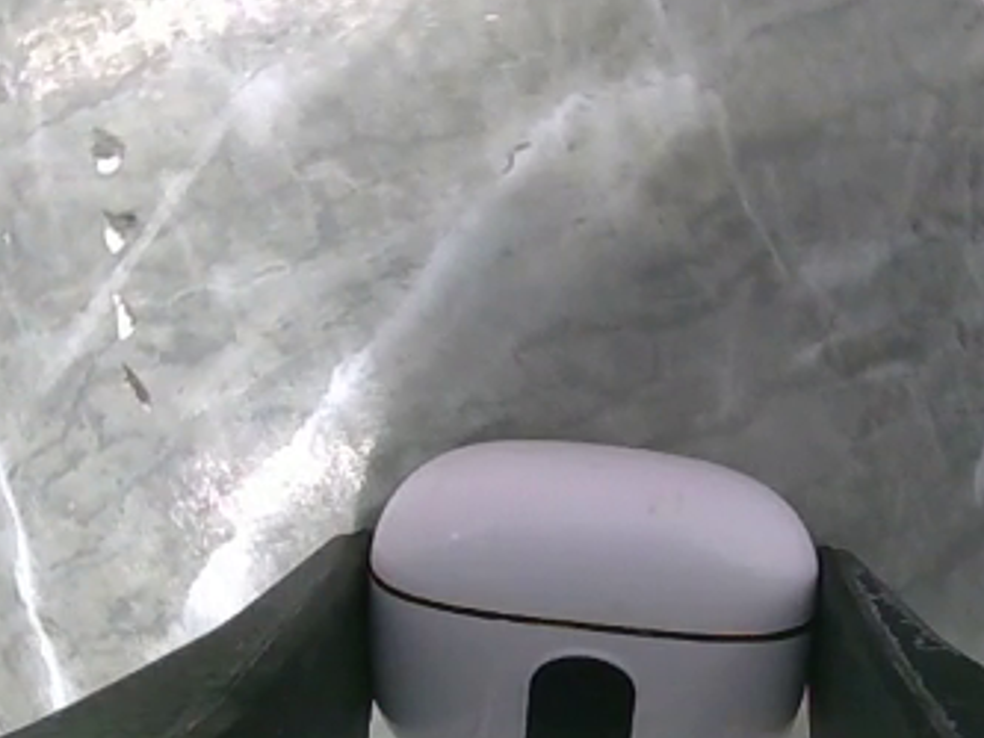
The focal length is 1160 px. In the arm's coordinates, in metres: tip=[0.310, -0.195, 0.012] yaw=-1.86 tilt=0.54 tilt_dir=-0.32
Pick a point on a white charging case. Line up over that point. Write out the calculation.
White charging case: at (592, 609)
Spot straight below the gripper: (606, 569)
Error right in the image: about -0.001 m
Error up in the image: about 0.006 m, ignoring height (the point only appears below the landing spot because of the viewpoint)
Image right, in the arm's axes = (cos(yaw), sin(yaw)) = (cos(-1.86), sin(-1.86)) = (-0.285, -0.958)
Image up, in the arm's axes = (-sin(yaw), cos(yaw)) = (0.958, -0.285)
Move = error right * image right + error up * image up = -0.001 * (-0.285, -0.958) + 0.006 * (0.958, -0.285) = (0.006, -0.001) m
New position = tip + move = (0.310, -0.195) + (0.006, -0.001) = (0.316, -0.196) m
Length of the move = sqrt(0.006^2 + (-0.001)^2) = 0.006 m
Lined up before moving (within 0.02 m)? 0.006 < 0.02, so yes
